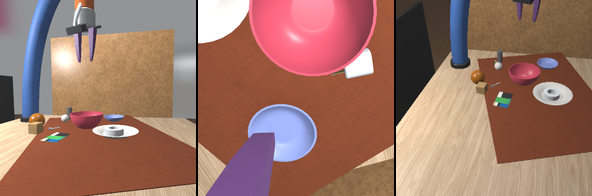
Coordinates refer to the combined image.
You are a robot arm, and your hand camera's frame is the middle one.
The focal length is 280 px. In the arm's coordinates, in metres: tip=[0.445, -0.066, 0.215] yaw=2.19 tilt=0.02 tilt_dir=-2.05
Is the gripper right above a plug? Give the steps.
Plug: pixel (359, 66)
Spot straight below the gripper: (319, 16)
Offset right in the picture ≈ 0.046 m
Offset up in the picture ≈ -0.053 m
Picture right, in the arm's axes = (cos(yaw), sin(yaw)) = (cos(2.19), sin(2.19)) = (-0.580, 0.814)
Picture up, in the arm's axes = (-sin(yaw), cos(yaw)) = (-0.814, -0.580)
Move = offset right × picture right + offset up × picture up = 0.046 × (-0.580, 0.814) + (-0.053) × (-0.814, -0.580) = (0.016, 0.068) m
Target = tip + move = (0.445, -0.066) + (0.016, 0.068) = (0.461, 0.002) m
Distance to move = √(0.016² + 0.068²) = 0.070 m
Lined up (within 0.02 m)? 0.070 ≥ 0.02, so no
